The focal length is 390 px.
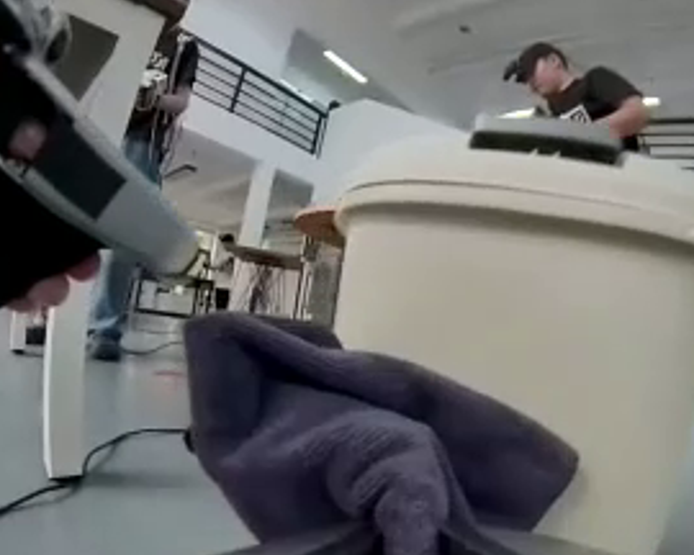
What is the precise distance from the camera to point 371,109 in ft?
17.88

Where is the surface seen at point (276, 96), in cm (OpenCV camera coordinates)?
(-110.0, -274.2, 578.7)

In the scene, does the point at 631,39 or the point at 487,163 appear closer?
the point at 487,163

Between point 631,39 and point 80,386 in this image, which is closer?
point 80,386

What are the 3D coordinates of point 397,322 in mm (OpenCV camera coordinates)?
(22, 19, 168)

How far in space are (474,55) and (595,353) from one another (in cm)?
800.3

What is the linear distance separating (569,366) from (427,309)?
0.06 m

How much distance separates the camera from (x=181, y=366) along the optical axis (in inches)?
64.44

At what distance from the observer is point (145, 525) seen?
42.6 cm

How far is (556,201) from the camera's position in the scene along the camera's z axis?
5.41 inches

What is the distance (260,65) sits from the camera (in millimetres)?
5601

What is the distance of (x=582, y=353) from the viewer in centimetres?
13.4

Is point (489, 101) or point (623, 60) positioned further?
point (489, 101)

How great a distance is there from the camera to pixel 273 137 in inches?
221.30

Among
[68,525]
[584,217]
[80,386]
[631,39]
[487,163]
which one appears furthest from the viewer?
[631,39]

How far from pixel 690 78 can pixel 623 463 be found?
7.91 m

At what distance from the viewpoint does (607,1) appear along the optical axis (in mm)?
4368

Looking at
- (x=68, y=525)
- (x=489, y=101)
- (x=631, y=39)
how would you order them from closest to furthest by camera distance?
(x=68, y=525)
(x=631, y=39)
(x=489, y=101)

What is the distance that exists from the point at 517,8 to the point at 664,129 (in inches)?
116.23

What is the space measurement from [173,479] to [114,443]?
0.20m

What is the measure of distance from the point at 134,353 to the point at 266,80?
507.0 cm

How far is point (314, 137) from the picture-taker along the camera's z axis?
6238 mm

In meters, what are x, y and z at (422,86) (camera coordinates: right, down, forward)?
(1.464, -3.982, 7.666)
